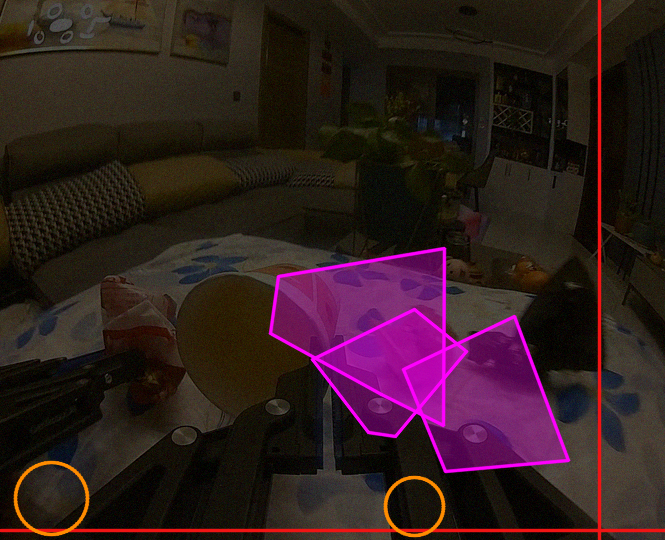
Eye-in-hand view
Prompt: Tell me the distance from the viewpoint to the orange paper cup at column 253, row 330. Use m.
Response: 0.135

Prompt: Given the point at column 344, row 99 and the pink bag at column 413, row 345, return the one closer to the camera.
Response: pink bag at column 413, row 345

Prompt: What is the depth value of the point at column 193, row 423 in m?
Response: 0.178

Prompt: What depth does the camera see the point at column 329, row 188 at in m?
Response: 1.934

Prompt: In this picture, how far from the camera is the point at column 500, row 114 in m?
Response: 3.739

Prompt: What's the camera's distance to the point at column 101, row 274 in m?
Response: 0.681

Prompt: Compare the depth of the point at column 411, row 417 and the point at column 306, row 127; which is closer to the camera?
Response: point at column 411, row 417

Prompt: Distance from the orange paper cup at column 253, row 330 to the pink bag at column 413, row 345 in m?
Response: 0.125

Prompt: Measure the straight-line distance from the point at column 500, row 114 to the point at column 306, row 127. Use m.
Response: 3.001

